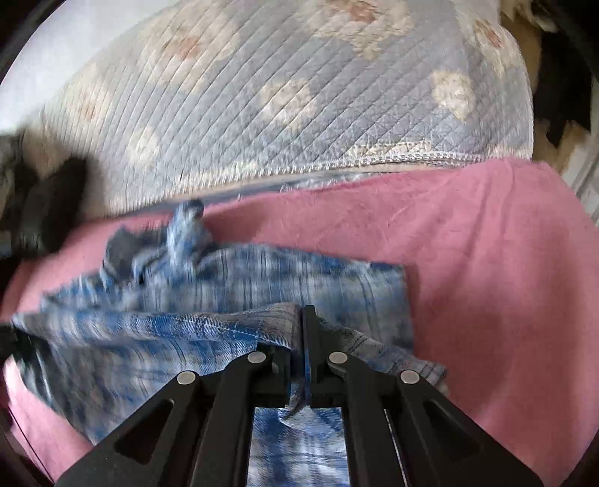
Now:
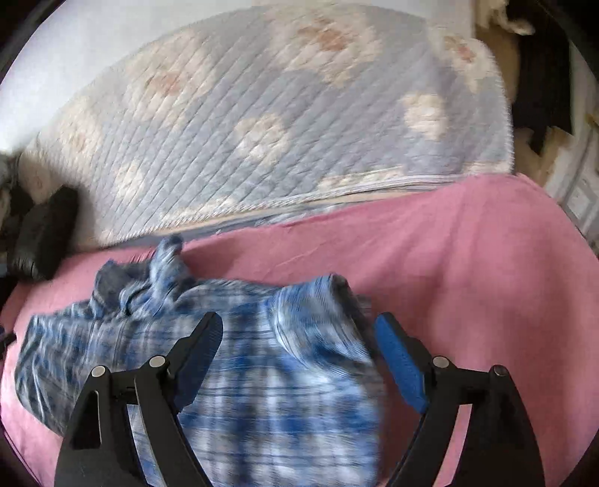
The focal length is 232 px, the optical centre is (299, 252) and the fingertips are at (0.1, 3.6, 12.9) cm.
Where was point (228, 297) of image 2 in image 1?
[256, 263]
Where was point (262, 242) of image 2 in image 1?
[289, 206]
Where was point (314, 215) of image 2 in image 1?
[342, 182]
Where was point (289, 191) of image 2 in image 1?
[315, 157]
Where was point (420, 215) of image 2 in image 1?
[448, 191]
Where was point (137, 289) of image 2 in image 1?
[152, 256]
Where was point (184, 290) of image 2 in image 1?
[206, 255]
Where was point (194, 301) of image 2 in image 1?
[218, 267]
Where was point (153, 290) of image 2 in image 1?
[170, 257]
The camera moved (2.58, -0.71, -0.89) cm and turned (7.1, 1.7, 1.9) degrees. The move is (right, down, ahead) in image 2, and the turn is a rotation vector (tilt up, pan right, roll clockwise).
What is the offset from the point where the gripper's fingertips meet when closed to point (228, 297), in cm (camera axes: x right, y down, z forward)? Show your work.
Same point in image 1: (256, 263)
Lens distortion: too large to triangulate
Depth by eye: about 23.9 cm
Right of the camera: about -7.6 cm
Down from the camera: about 4.8 cm
From the fingertips = (right, down, depth) - fingertips = (-7.6, 4.8, 23.9) - (0.1, 3.6, 12.9) = (-7.7, 1.2, 11.0) cm
Is that point where the fingertips would close? no
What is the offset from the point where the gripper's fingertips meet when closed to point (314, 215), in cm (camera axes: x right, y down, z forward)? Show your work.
Same point in image 1: (342, 182)
Lens distortion: small
Corrected for the turn = (342, 182) rotated by (-7.1, -1.7, -1.9) degrees = (332, 211)
Parallax in x = 332 - 314 = 18 px
Pixels from centre = 332 - 299 = 33 px
Depth = (focal length * move right - pixels from centre * move ahead) / parallax = (232 * 2.58 - 33 * (-0.89)) / 18 = (598.56 - (-29.37)) / 18 = 627.93 / 18 = 34.9 cm
Right of the camera = (x - centre x) * depth / focal length = (314 - 299) * 34.9 / 232 = 2.3 cm
Down from the camera = (y - centre y) * depth / focal length = (215 - 252) * 34.9 / 232 = -5.6 cm
From the fingertips = (right, down, depth) - fingertips = (2.3, -5.6, 34.9) - (0.1, 3.6, 12.9) = (2.2, -9.2, 22.0) cm
Is that point where the fingertips would close? no
